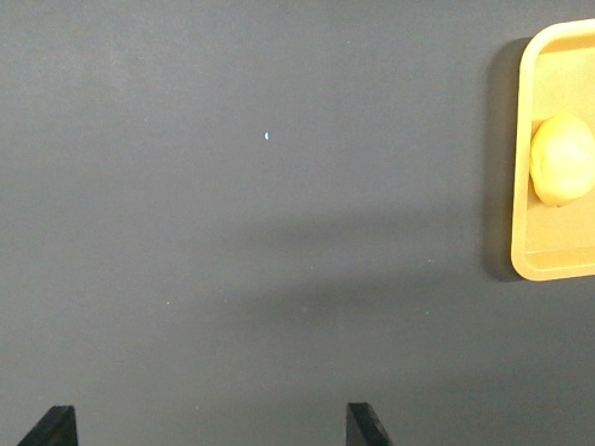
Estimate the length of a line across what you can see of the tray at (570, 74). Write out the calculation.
True size ≈ 26.2 cm
Edge pixels: (566, 23), (566, 277)
Apparent size = 277 − 23 = 254 px
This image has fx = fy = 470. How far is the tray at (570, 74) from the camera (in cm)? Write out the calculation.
Depth = focal length × true size / apparent size = 470 × 26.2 / 254 = 48.5 cm
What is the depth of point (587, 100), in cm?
48.4
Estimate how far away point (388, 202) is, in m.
0.516
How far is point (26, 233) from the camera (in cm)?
52.1
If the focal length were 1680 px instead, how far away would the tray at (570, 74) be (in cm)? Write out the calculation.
Depth = focal length × true size / apparent size = 1680 × 26.2 / 254 = 173.3 cm
